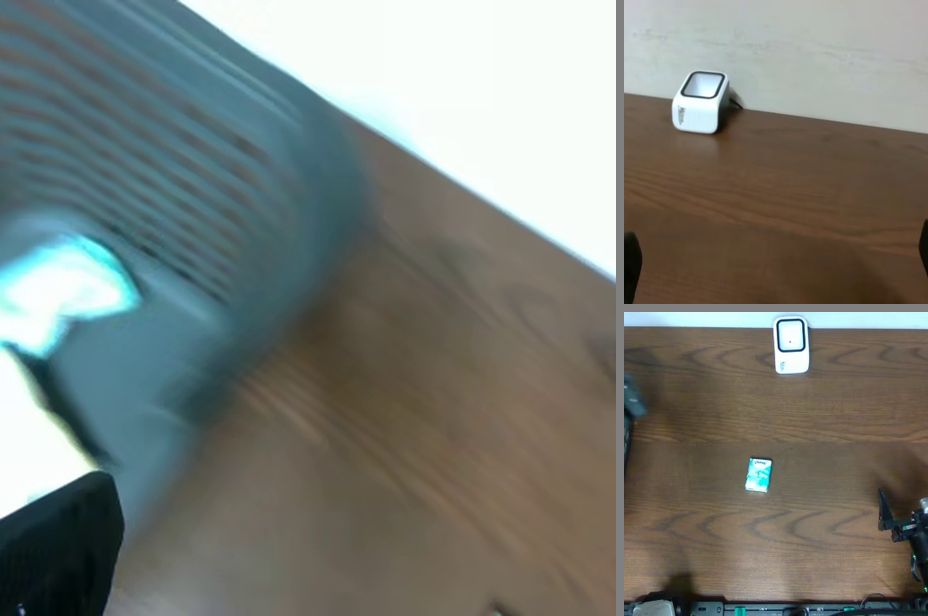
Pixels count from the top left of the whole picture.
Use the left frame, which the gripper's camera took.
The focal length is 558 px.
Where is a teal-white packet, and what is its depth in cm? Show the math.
Position in the image: (51, 281)
Edge pixels: (5, 265), (51, 350)
Size in pixels = √((51 − 5)² + (350 − 265)²) = 97 px
Physical size ≈ 7.4 cm
Depth = focal length × physical size ÷ size in pixels = 558 × 7.4 ÷ 97 = 42.6 cm
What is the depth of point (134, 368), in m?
0.44
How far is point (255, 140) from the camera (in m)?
0.31
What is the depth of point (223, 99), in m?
0.30
